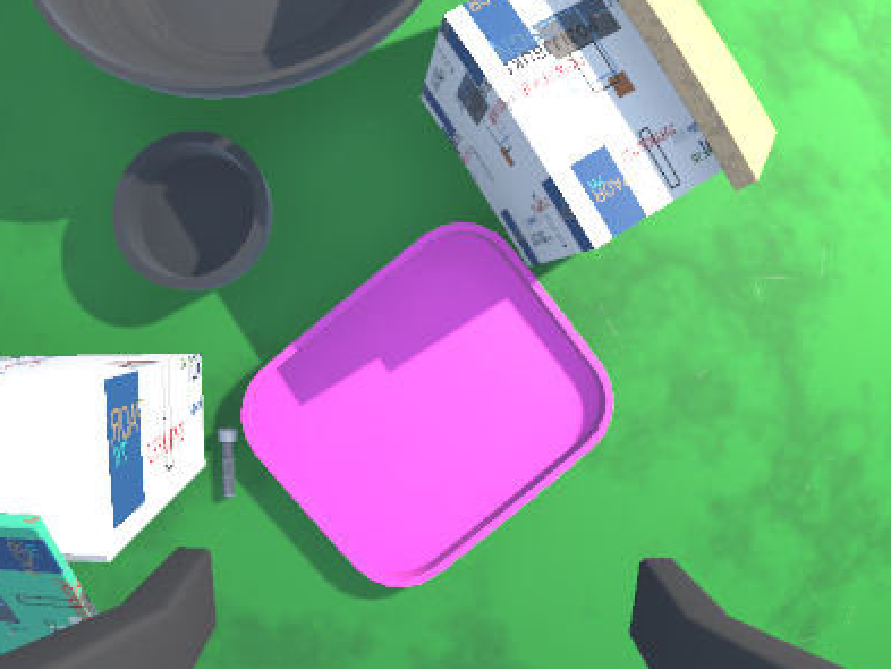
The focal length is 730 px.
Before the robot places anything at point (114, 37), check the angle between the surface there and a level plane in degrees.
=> 58
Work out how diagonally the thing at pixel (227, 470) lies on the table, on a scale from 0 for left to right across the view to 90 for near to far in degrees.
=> 89
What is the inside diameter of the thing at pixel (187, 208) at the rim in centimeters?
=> 5.2
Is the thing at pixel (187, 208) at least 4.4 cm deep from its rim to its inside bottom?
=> No.
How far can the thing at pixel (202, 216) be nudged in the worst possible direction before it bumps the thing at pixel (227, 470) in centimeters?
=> 5.6
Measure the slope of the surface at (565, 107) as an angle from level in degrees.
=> 0
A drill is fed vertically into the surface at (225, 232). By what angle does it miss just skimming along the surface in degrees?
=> 90
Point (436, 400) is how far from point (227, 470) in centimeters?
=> 8.9
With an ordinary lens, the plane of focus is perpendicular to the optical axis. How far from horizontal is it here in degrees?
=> 7
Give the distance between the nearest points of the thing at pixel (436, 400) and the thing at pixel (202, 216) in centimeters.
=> 3.4
